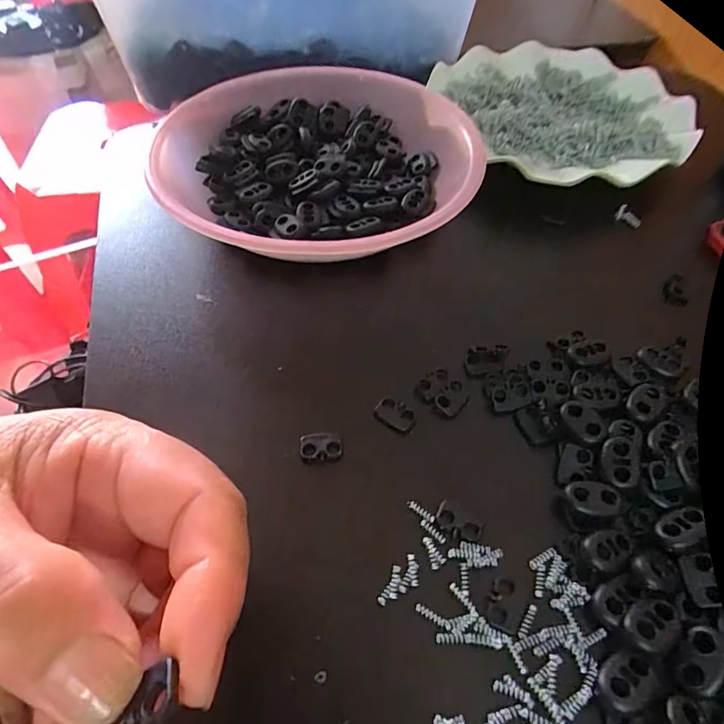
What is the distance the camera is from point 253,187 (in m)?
0.296

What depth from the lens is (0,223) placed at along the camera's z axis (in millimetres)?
1180

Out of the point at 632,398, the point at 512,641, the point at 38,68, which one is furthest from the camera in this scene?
the point at 38,68

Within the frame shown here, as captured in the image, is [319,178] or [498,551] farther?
[319,178]

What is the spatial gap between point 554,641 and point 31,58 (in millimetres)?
1512

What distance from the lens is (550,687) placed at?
15.8 cm

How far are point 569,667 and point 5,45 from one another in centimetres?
159.3

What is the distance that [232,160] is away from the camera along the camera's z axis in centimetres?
30.8

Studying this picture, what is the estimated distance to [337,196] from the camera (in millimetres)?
288

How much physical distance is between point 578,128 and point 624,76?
0.103m

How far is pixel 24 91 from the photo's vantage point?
1.181 m

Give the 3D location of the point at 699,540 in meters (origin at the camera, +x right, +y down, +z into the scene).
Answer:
(0.121, 0.064, 0.177)

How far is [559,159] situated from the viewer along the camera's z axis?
0.334 metres

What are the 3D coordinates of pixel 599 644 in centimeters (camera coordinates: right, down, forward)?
(8.0, 9.6, 16.7)

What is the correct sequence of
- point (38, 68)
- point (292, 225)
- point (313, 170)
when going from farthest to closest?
point (38, 68), point (313, 170), point (292, 225)

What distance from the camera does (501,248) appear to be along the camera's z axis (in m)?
0.317

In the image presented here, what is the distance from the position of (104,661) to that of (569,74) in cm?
45.3

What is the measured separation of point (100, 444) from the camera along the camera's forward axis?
0.405ft

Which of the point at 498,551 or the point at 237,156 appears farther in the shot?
the point at 237,156

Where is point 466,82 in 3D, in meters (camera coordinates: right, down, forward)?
(0.080, -0.214, 0.379)

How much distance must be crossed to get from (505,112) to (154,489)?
0.338m

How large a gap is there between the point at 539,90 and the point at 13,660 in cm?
43.6

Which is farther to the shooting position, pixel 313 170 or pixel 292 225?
pixel 313 170
